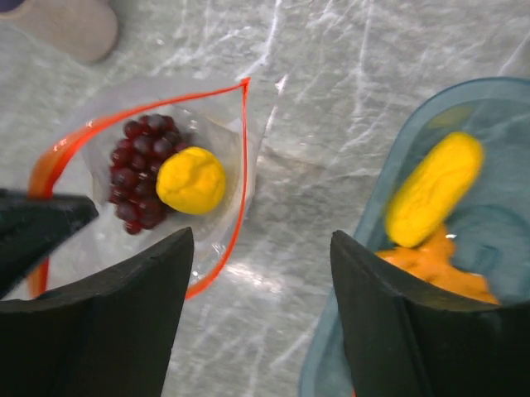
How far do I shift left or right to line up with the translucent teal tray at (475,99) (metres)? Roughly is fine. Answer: For the translucent teal tray at (475,99): 0.17 m right.
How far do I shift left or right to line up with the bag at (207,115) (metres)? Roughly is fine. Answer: For the bag at (207,115): 0.08 m left.
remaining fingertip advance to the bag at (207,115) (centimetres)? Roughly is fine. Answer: 25 cm along the approach axis.
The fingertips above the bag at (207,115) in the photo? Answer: No.
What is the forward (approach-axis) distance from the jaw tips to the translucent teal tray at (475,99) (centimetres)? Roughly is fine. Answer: Roughly 15 cm.
